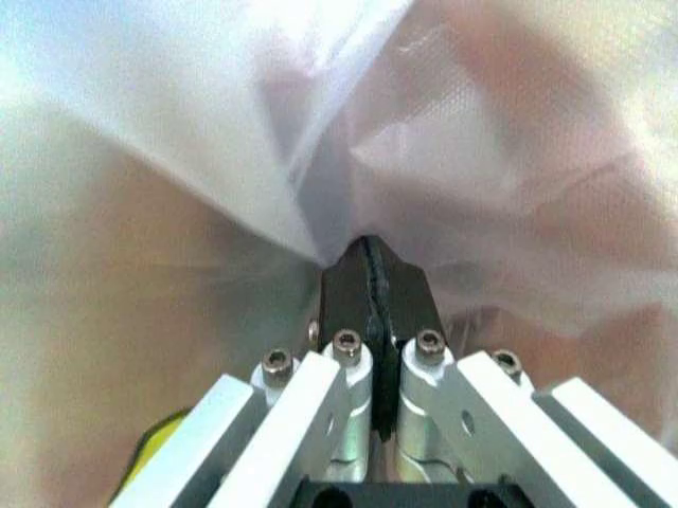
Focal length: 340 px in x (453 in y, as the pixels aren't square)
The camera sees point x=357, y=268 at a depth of 12.2 centimeters.
